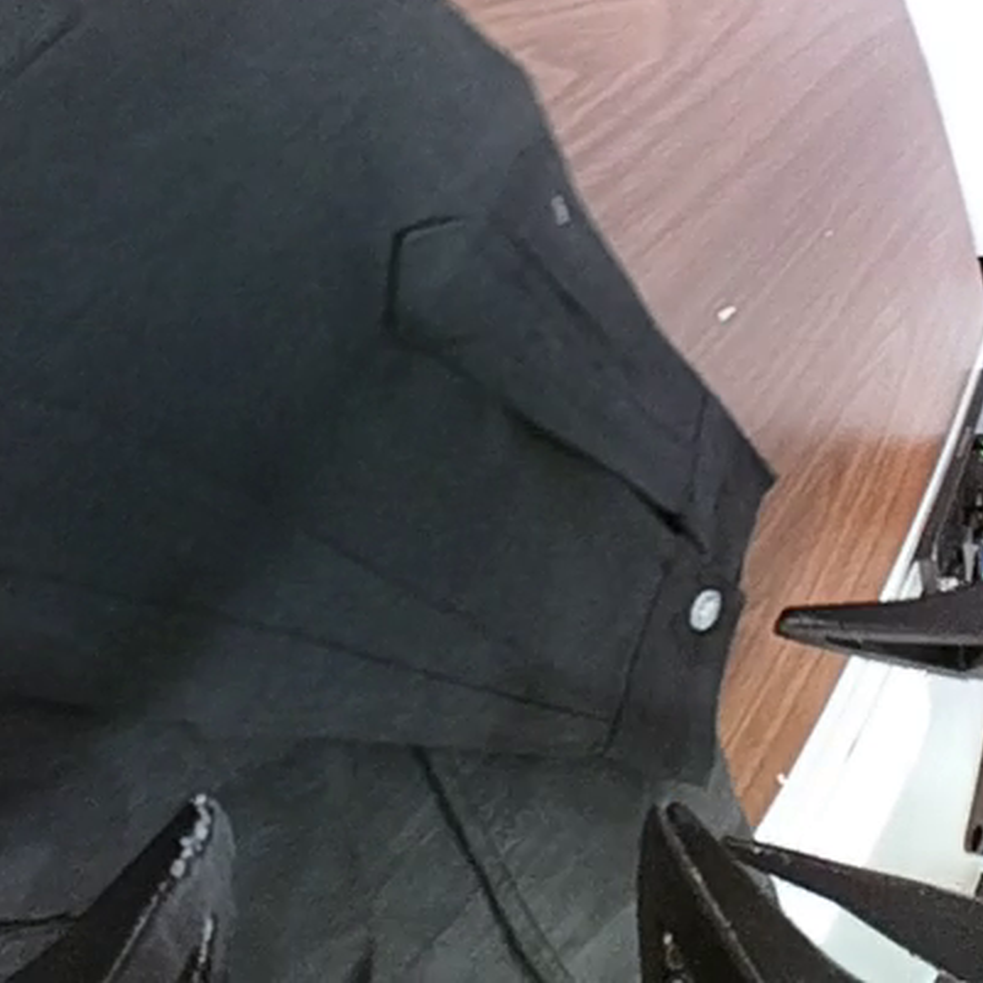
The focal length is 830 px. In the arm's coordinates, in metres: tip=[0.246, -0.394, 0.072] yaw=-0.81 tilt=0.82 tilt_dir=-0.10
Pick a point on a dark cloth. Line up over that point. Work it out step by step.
Dark cloth: at (158, 400)
Spot straight below the gripper: (236, 735)
Offset right in the picture ≈ -0.015 m
Offset up in the picture ≈ 0.058 m
Picture right, in the arm's axes = (cos(yaw), sin(yaw)) = (cos(-0.81), sin(-0.81)) = (0.689, -0.724)
Picture up, in the arm's axes = (-sin(yaw), cos(yaw)) = (0.724, 0.689)
Move = offset right × picture right + offset up × picture up = -0.015 × (0.689, -0.724) + 0.058 × (0.724, 0.689) = (0.032, 0.051) m
Goal = tip + move = (0.246, -0.394) + (0.032, 0.051) = (0.278, -0.343) m
Distance to move = √(0.032² + 0.051²) = 0.060 m
Already lined up (within 0.02 m)? 0.060 ≥ 0.02, so no
